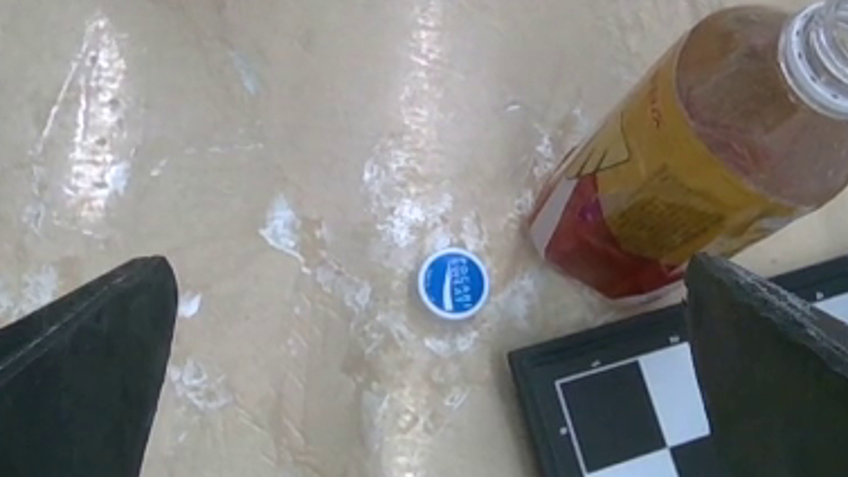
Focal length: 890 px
Is it wrong to say the amber bottle @ (700, 160) isn't to the left of the blue cap @ (457, 284)? No.
Reading this photo left to right like a line of text, which comes first, the amber bottle @ (700, 160) or the blue cap @ (457, 284)? The blue cap.
If each object's y is its pixel distance from the top edge of the image, which is nearer zero, the blue cap @ (457, 284) or the amber bottle @ (700, 160)? The amber bottle.
